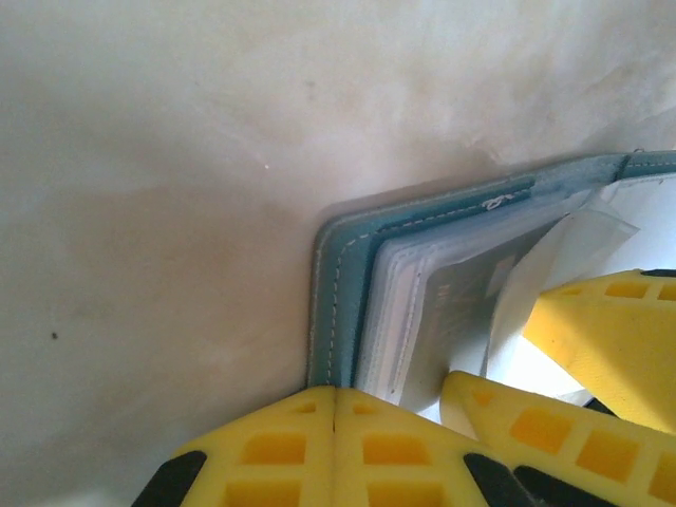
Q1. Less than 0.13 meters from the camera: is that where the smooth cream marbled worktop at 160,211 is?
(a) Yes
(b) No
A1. a

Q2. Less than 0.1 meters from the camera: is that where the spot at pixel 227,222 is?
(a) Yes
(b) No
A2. a

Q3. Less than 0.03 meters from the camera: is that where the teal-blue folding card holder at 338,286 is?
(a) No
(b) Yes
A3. a

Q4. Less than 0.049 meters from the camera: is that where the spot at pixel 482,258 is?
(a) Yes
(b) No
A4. b

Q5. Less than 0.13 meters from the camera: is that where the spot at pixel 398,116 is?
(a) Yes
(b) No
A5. a

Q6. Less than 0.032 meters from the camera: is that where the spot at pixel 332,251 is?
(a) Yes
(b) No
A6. b

